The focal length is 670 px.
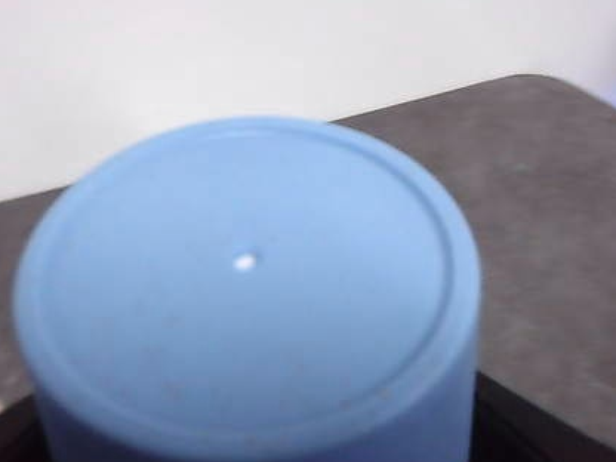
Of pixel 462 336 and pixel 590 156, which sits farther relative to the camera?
pixel 590 156

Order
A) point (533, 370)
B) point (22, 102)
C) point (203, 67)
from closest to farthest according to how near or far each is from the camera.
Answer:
point (533, 370), point (22, 102), point (203, 67)

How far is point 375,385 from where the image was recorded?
7.2cm

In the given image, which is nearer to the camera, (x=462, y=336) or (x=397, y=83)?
(x=462, y=336)

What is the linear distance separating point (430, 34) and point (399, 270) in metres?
0.721

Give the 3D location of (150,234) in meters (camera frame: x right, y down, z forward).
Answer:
(-0.020, 0.000, 0.085)

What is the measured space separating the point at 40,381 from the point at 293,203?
0.125 feet

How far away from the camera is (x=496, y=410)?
0.356 ft

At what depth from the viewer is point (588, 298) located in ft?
1.813

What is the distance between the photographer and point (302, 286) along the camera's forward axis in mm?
80

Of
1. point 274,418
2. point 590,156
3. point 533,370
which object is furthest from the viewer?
point 590,156

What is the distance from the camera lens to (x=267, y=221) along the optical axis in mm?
87

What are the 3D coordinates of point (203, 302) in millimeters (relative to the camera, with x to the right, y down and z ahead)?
(-12, 9, 79)

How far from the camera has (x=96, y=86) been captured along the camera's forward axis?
0.610 meters

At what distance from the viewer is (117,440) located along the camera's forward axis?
6.8 cm

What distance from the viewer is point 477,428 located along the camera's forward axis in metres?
0.112

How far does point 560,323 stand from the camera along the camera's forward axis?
529 mm

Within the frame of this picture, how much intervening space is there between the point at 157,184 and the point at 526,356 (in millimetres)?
459

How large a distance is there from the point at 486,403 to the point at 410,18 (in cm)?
67.6

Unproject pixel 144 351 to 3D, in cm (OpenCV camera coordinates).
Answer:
(-1.8, 1.4, 7.4)

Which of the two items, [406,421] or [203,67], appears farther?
[203,67]

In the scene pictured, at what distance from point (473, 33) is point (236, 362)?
2.547ft
